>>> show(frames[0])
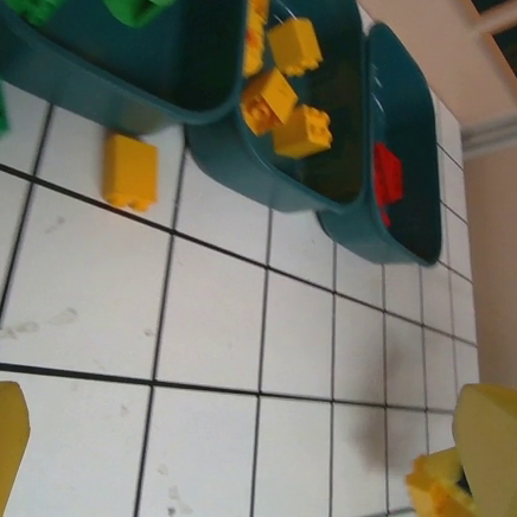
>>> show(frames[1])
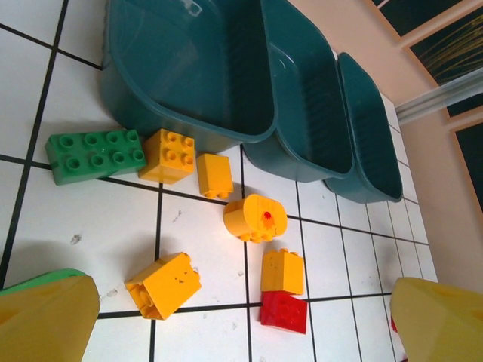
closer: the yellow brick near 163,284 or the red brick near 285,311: The yellow brick
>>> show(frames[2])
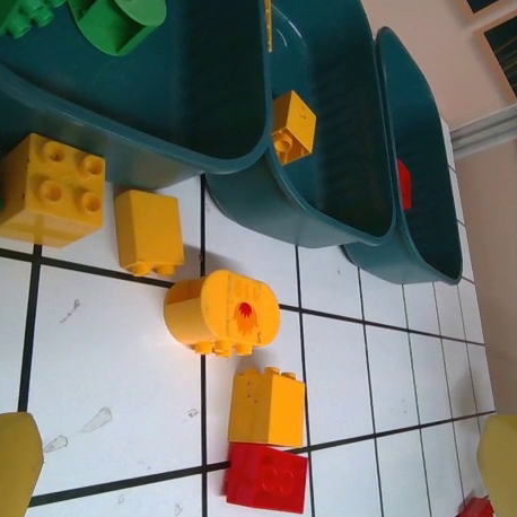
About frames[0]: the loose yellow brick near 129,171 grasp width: 1.4 inches
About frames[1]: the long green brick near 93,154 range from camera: 8.3 inches
